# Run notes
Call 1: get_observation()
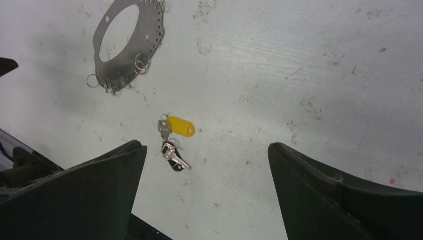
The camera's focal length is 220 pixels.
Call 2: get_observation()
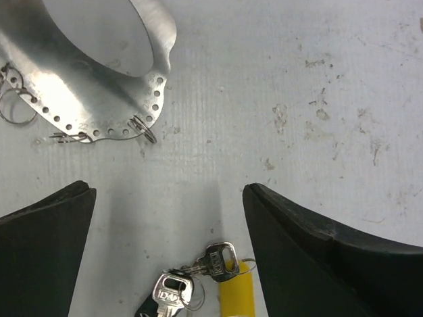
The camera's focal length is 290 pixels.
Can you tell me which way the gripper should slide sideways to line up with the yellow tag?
right
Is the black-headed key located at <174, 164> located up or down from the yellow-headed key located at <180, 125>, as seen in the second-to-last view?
down
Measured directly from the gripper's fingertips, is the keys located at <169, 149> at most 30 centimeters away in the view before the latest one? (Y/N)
Y
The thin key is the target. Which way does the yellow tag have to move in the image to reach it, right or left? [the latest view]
left
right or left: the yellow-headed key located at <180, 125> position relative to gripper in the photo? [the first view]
left
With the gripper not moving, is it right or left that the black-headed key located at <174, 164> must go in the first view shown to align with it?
right
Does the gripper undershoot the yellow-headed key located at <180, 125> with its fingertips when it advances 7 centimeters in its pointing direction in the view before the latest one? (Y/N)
Y
